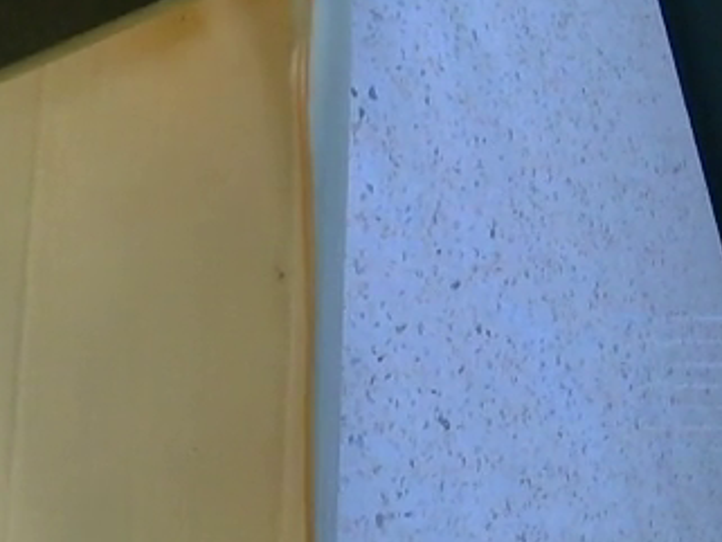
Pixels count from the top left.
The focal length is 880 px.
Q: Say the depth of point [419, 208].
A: approximately 11.4 inches
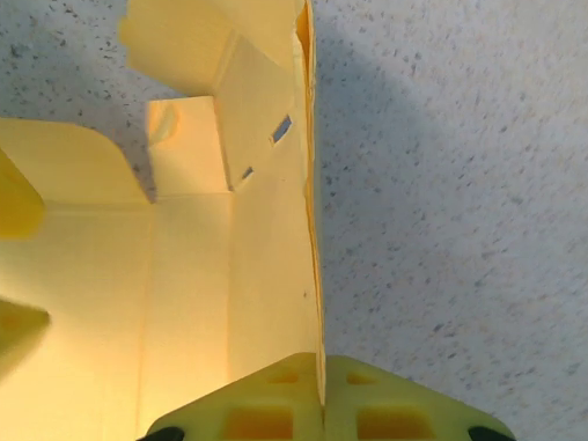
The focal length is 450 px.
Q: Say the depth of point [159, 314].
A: approximately 8.3 inches
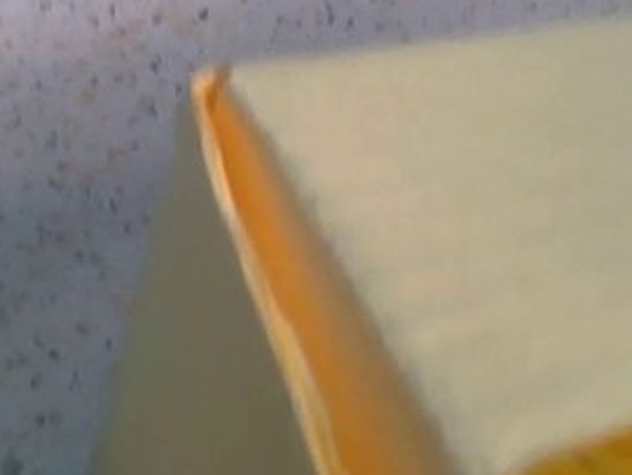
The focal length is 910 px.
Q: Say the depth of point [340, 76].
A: approximately 3.1 inches
